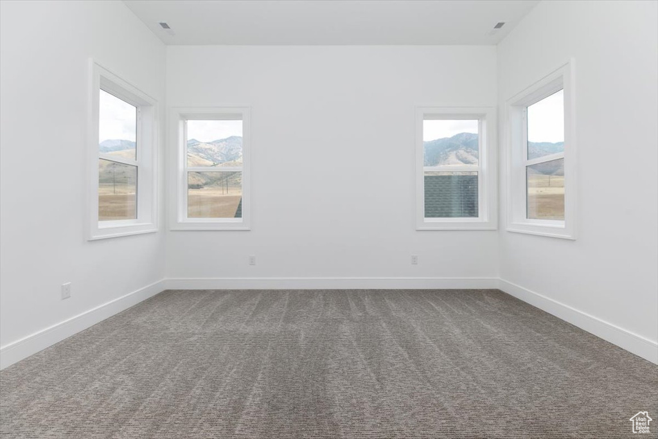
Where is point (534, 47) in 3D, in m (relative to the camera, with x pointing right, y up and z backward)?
(2.14, 1.78, -3.49)

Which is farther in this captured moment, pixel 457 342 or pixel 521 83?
pixel 521 83

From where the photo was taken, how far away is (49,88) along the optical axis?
250 cm

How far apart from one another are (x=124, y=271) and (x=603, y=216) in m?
4.36

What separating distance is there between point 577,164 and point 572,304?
123 centimetres

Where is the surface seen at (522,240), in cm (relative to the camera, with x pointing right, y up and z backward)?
(216, -24, -375)

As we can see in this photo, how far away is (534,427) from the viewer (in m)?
1.49

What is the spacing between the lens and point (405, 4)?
3.45 m

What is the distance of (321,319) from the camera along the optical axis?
3.06 meters

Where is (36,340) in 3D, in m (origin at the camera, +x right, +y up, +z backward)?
(-2.06, -0.86, -2.37)

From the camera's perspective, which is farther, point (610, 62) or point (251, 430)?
point (610, 62)

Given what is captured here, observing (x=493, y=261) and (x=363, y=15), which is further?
(x=493, y=261)

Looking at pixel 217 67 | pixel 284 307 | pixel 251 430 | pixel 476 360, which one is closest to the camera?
pixel 251 430

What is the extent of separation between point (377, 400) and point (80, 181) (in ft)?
9.43

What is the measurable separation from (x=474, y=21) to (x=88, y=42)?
3868 mm

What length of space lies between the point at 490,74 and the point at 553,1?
114cm

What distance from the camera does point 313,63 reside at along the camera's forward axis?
14.1ft

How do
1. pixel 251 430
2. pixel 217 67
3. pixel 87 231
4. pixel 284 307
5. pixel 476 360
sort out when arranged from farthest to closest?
pixel 217 67 > pixel 284 307 > pixel 87 231 > pixel 476 360 > pixel 251 430

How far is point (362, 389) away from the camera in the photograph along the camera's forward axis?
182 centimetres

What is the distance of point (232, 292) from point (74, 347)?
1.76 meters

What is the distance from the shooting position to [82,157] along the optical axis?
2859mm

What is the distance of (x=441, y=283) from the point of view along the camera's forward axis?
14.1 feet

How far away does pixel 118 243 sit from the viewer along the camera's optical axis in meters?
3.36
